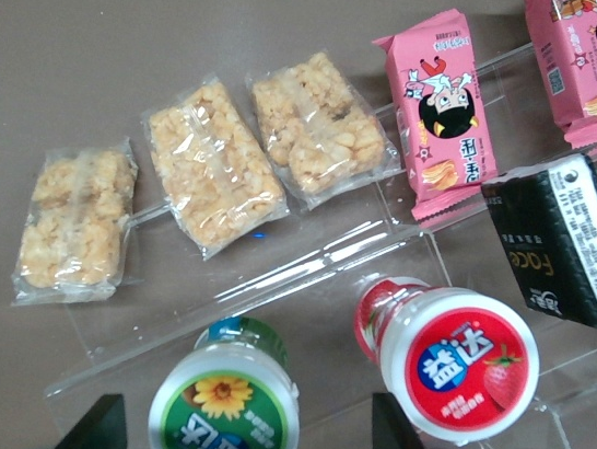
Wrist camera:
Input: Is the gap between the gripper fingertips and the red-lidded jar at pixel (459,368) at most 14 cm, measured in a straight line? (Y/N)
Output: Y
Input: Horizontally in the photo, is the path from the green gum at pixel (224,422) to the red-lidded jar at pixel (459,368) to the right or to the left?
Output: right
